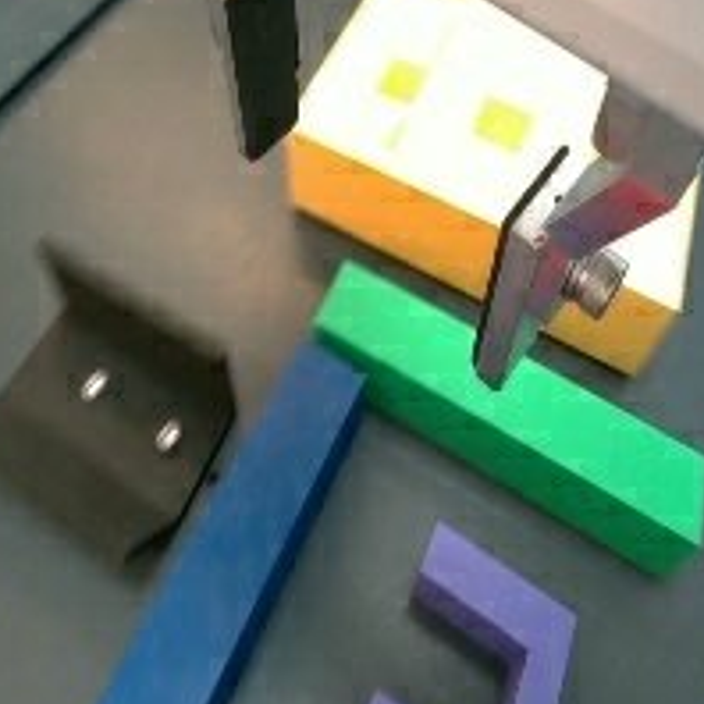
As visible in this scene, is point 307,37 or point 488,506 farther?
point 307,37

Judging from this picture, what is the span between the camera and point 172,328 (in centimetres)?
27.4

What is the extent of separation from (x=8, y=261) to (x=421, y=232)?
0.261 meters

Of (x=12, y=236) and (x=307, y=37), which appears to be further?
(x=307, y=37)

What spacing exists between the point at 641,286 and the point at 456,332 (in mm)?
98

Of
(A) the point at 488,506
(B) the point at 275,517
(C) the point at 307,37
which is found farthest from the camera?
(C) the point at 307,37

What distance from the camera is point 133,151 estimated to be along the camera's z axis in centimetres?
39.3

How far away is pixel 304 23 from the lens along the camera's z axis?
46.6cm

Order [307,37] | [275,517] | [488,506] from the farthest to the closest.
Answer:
[307,37] → [488,506] → [275,517]

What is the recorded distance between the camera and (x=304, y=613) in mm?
267

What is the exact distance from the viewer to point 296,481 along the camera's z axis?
0.255 meters

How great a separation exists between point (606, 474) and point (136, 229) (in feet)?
0.981

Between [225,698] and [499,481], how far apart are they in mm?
159

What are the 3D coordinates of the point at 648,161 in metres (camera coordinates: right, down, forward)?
(0.048, -0.023, 0.089)

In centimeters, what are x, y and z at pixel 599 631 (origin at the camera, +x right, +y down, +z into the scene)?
(12.0, 10.2, 27.1)

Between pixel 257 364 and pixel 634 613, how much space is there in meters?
0.220

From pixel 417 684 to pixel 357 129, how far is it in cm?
23.1

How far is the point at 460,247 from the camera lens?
1.079 feet

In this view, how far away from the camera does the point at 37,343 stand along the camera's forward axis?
1.037 feet

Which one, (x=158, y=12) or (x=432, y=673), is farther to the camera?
(x=158, y=12)

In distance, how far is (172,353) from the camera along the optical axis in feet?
0.942

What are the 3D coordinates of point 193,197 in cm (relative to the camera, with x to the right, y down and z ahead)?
(-10.9, -8.0, 37.7)

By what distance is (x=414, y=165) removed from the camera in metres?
0.323
